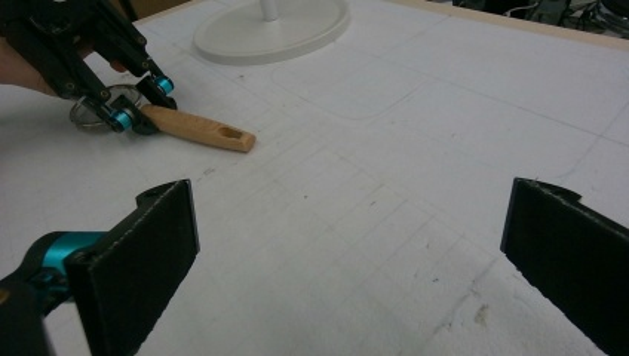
Edge to edge, the handle spans 2.2 centimeters.
Seen from the camera, the handle lies at a depth of 26.5 centimeters.
